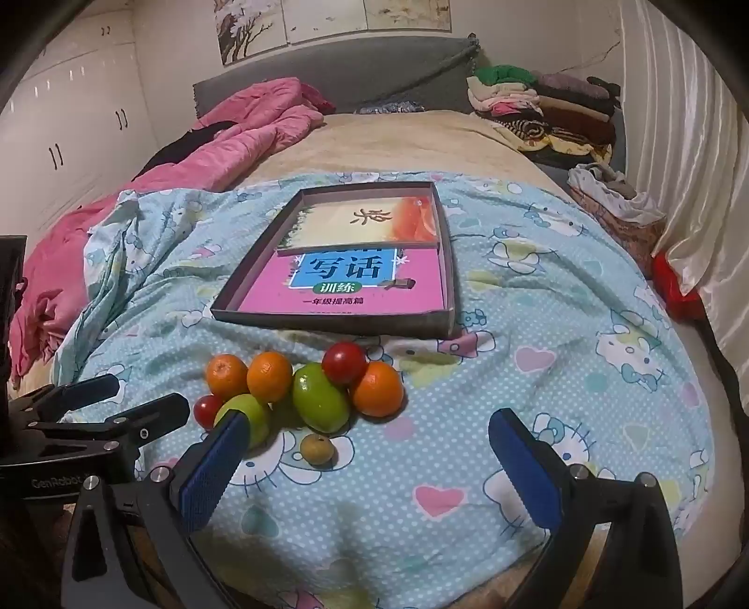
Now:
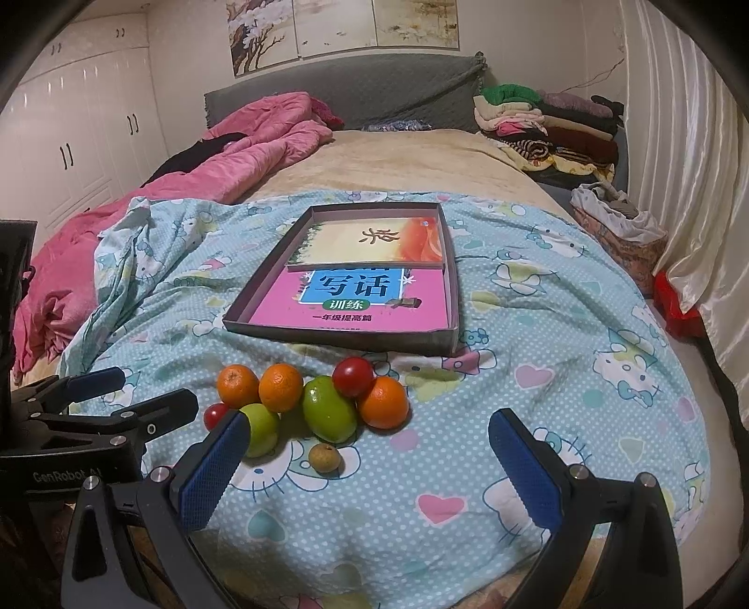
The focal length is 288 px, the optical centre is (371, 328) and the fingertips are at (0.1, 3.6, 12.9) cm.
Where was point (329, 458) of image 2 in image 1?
[321, 449]
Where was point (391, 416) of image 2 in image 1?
[385, 403]
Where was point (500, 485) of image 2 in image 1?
[501, 474]
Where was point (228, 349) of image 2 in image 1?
[217, 339]
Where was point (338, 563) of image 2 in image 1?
[334, 558]
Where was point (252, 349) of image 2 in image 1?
[241, 338]
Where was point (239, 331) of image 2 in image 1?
[227, 320]
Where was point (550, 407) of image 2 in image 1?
[552, 391]
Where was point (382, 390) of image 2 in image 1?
[375, 377]
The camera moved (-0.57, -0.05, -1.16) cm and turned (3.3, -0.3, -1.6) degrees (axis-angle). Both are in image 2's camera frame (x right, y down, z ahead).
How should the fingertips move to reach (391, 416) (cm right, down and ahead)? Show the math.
In image 1: (385, 403)
Lens distortion: small
Corrected for the turn = (385, 403) rotated by (-3.3, 0.3, 1.6) degrees = (384, 421)
Shift in x = 384 − 391 = -7 px, too small to triangulate
Depth ≈ 20.7 cm
Right of the camera ≈ 1.5 cm
Down from the camera ≈ 6.5 cm
From the fingertips = (right, down, depth) − fingertips = (1.5, 6.5, 20.7) − (0.1, 3.6, 12.9) = (1.4, 2.9, 7.8) cm
Would closing now pinch that exact spot? no
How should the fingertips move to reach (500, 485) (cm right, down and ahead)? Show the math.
In image 1: (501, 474)
Lens distortion: too large to triangulate
Depth ≈ 16.5 cm
Right of the camera ≈ 9.0 cm
Down from the camera ≈ 11.0 cm
From the fingertips = (right, down, depth) − fingertips = (9.0, 11.0, 16.5) − (0.1, 3.6, 12.9) = (8.9, 7.4, 3.6) cm
Would closing now pinch that exact spot? no
